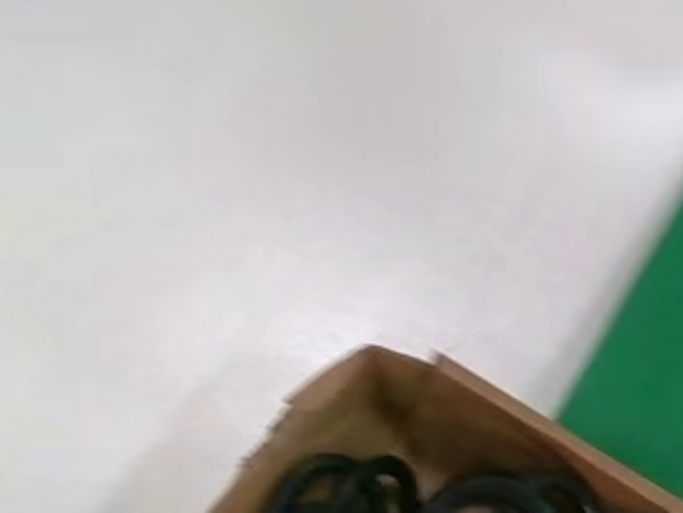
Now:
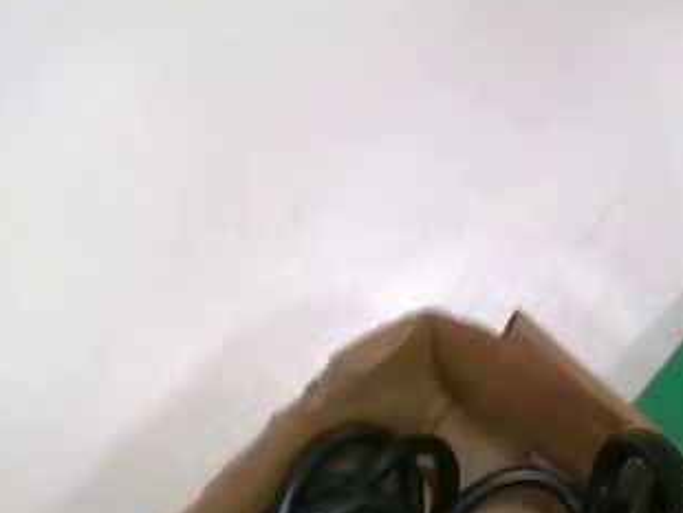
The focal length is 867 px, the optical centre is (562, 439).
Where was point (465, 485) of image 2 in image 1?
[424, 496]
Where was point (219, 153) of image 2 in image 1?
[147, 226]
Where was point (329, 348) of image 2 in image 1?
[282, 390]
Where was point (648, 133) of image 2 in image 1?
[539, 155]
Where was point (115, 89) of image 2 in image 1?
[39, 180]
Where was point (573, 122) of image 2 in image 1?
[469, 154]
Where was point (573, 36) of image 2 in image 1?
[457, 76]
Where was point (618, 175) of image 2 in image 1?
[517, 197]
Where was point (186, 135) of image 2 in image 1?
[113, 214]
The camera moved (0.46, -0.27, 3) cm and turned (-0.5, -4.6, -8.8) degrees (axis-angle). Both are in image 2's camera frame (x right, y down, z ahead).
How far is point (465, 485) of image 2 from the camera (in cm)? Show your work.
In image 1: (424, 496)
Lens distortion: small
Corrected for the turn = (424, 496) rotated by (0.5, 4.6, 8.8) degrees = (488, 472)
Parallax in x = 488 − 465 = 23 px
Pixels from centre = 488 − 562 = -74 px
Depth = (focal length × move right − pixels from centre × move ahead) ÷ parallax = (867 × 0.46 − (-74) × 3) ÷ 23 = (398.82 − (-222)) ÷ 23 = 620.82 ÷ 23 = 27.0 cm
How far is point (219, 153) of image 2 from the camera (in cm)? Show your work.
In image 1: (147, 226)
Lens distortion: small
Corrected for the turn = (147, 226) rotated by (0.5, 4.6, 8.8) degrees = (265, 171)
Parallax in x = 265 − 219 = 46 px
Pixels from centre = 265 − 562 = -297 px
Depth = (focal length × move right − pixels from centre × move ahead) ÷ parallax = (867 × 0.46 − (-297) × 3) ÷ 46 = (398.82 − (-891)) ÷ 46 = 1289.82 ÷ 46 = 28.0 cm
